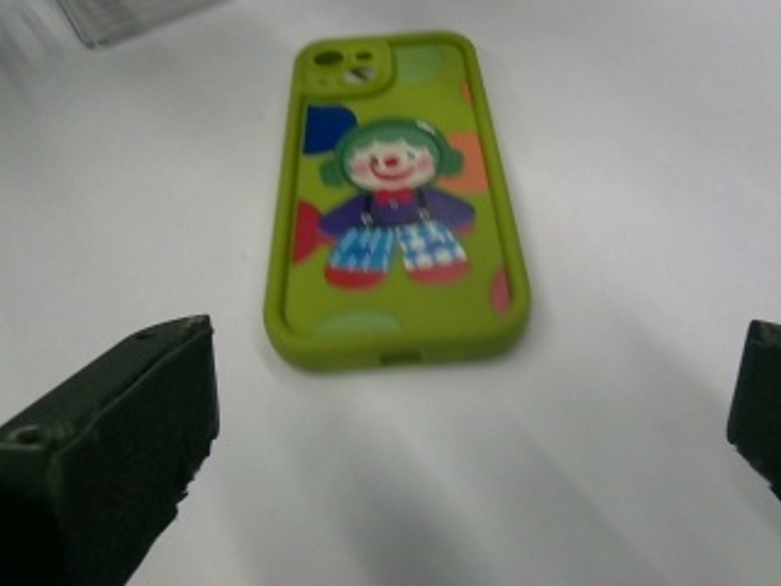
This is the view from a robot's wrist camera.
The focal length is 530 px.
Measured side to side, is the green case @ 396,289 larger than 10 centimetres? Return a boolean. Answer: false
